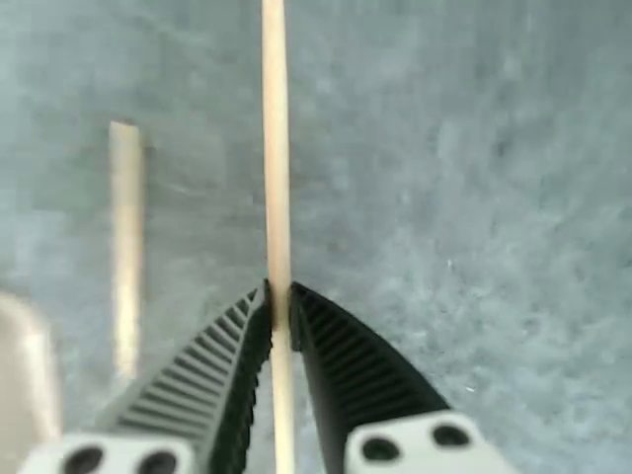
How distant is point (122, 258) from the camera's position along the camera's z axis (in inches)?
6.04

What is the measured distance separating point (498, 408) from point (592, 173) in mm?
90

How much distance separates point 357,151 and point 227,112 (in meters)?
0.04

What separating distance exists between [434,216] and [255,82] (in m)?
0.07

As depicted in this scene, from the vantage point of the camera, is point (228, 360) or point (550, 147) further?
point (550, 147)

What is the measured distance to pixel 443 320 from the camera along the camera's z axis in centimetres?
15.9

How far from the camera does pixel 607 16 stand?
129mm

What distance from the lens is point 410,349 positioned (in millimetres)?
163

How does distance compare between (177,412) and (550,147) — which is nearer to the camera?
(177,412)

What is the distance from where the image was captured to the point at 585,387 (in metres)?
0.16

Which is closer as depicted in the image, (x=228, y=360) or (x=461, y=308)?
(x=228, y=360)

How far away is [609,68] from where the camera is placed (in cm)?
13.4

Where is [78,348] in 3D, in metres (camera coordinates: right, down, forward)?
(-0.087, 0.043, 0.170)

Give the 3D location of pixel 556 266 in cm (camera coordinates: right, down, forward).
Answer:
(8.4, 1.1, 15.3)

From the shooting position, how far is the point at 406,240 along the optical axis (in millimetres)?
151

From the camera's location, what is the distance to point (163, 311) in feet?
0.53

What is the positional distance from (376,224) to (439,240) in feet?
0.07

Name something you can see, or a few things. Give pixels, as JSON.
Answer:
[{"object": "wooden chopstick", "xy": [277, 148]}]
